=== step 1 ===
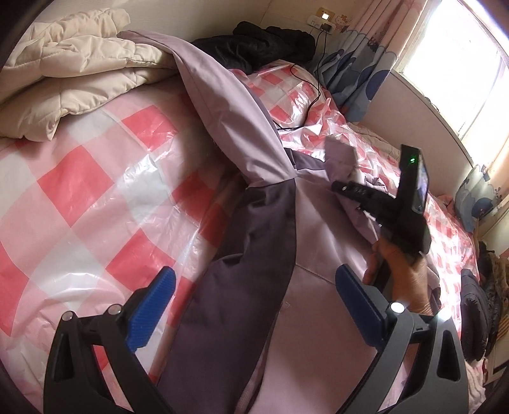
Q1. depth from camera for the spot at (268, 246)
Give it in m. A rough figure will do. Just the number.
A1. 0.23

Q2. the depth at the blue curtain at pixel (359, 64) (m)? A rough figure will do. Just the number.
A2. 0.62

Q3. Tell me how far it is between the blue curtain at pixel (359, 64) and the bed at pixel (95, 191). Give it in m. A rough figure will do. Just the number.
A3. 1.05

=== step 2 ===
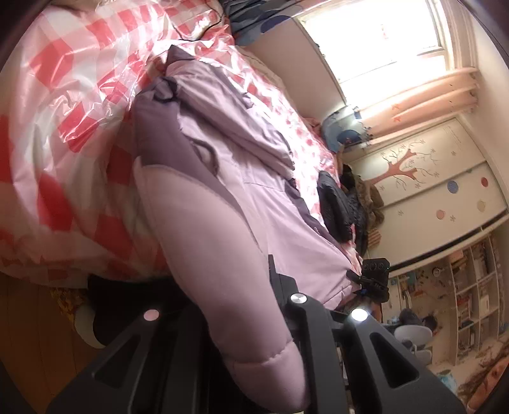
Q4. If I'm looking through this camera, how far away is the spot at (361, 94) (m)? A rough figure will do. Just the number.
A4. 1.24

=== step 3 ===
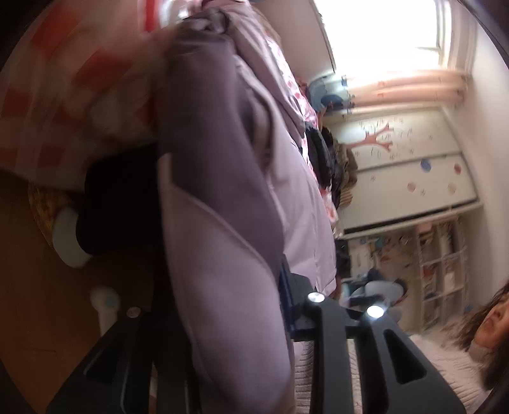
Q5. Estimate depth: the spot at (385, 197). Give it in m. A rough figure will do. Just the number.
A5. 1.64

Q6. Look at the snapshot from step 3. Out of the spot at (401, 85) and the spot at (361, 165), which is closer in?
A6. spot at (401, 85)

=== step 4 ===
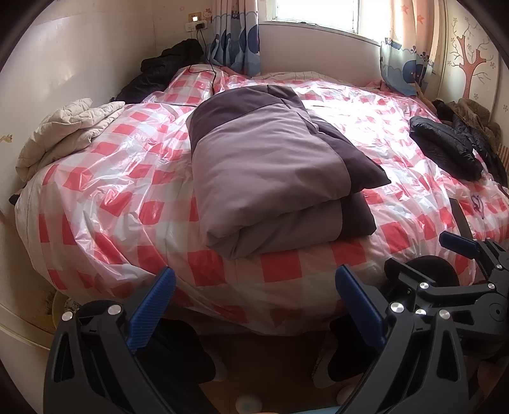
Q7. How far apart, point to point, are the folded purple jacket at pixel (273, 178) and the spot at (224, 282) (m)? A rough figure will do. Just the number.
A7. 0.17

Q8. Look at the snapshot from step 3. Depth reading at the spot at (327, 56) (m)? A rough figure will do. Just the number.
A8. 1.16

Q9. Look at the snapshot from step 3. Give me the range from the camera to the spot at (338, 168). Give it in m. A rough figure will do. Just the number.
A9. 1.53

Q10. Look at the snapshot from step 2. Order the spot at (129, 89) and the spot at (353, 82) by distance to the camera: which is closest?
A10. spot at (129, 89)

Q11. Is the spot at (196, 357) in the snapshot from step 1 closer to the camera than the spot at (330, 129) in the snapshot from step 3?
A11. Yes

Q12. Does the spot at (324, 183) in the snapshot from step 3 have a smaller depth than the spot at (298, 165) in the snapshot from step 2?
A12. No

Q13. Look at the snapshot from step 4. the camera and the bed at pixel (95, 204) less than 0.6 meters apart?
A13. Yes

